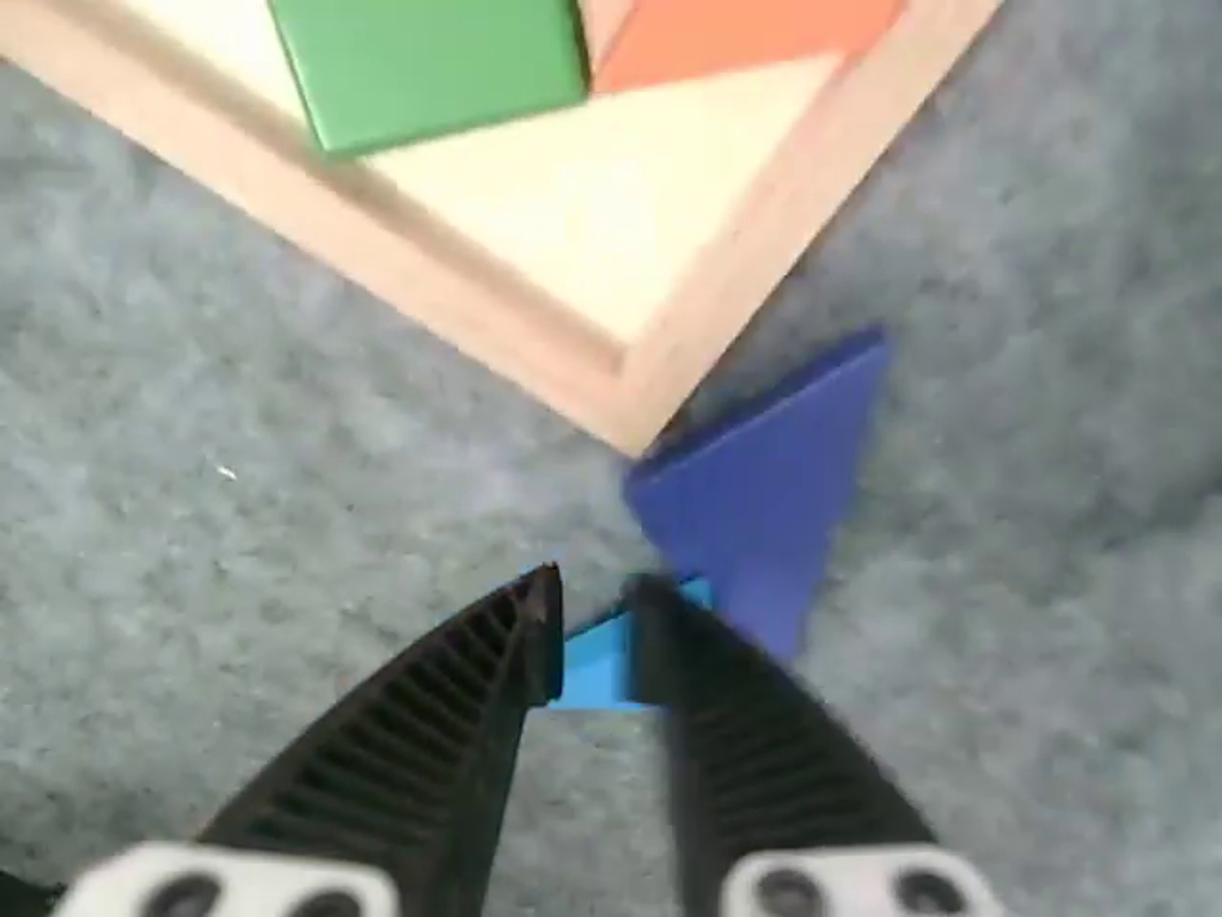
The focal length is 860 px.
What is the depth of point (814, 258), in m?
0.127
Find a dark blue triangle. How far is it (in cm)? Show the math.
Location: (764, 488)
Edge pixels: (679, 441), (848, 499)
Apparent size = √((848 - 679)² + (499 - 441)²) = 179 px
True size ≈ 2.7 cm
Distance = focal length · true size / apparent size = 860 · 2.7 / 179 = 13.0 cm
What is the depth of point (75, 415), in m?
0.141
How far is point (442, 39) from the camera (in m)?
0.106
